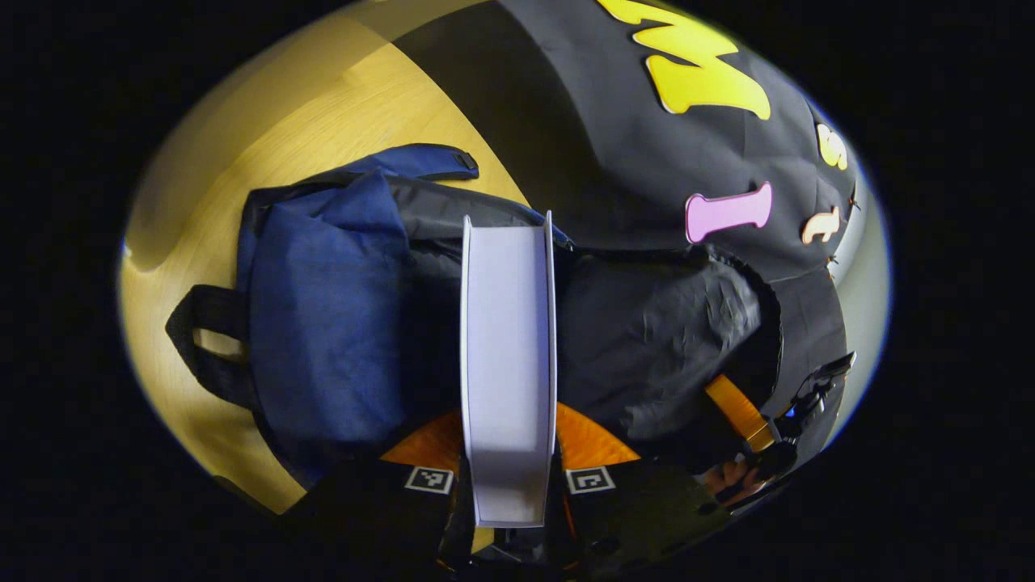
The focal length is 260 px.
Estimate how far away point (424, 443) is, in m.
0.089
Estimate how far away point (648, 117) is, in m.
0.290
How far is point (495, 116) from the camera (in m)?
0.339
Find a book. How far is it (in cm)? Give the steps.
Pixel: (509, 364)
Edge pixels: (461, 371), (557, 370)
Size in the image = sqrt((557 - 461)**2 + (371 - 370)**2) = 96 px
True size ~ 4.0 cm
Depth = focal length * true size / size in the image = 260 * 4.0 / 96 = 10.8 cm
